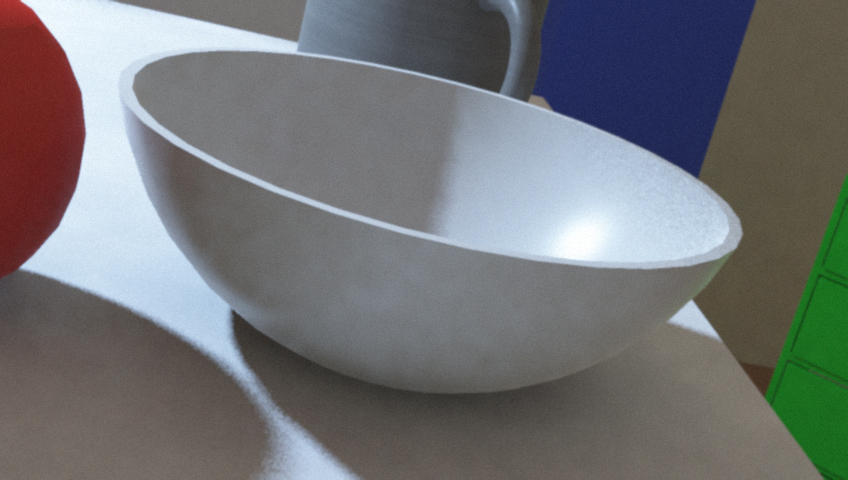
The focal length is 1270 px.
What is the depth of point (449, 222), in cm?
34.5
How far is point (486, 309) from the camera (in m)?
0.232
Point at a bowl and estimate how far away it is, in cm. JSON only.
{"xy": [424, 182], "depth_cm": 35.0}
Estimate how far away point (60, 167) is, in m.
0.244
